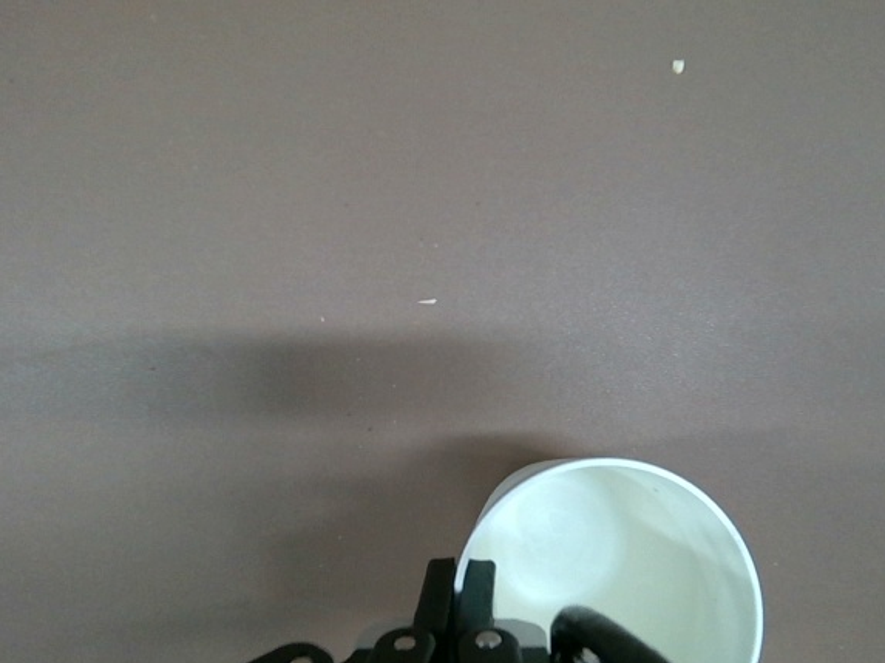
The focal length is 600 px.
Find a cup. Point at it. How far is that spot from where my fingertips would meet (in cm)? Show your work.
Where the fingertips would meet: at (458, 591), depth ≈ 16.4 cm
Cup: at (615, 537), depth ≈ 20.4 cm
Ahead = object depth - fingertip depth = 20.4 - 16.4 = 4.0 cm
Right of the fingertips ≈ 5.1 cm
Down from the fingertips ≈ -0.4 cm
Total distance = √(ahead² + right² + down²) = √(4.0² + 5.1² + (-0.4)²) = 6.5 cm
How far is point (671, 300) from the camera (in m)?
0.22
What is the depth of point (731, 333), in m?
0.22
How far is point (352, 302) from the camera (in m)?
0.22
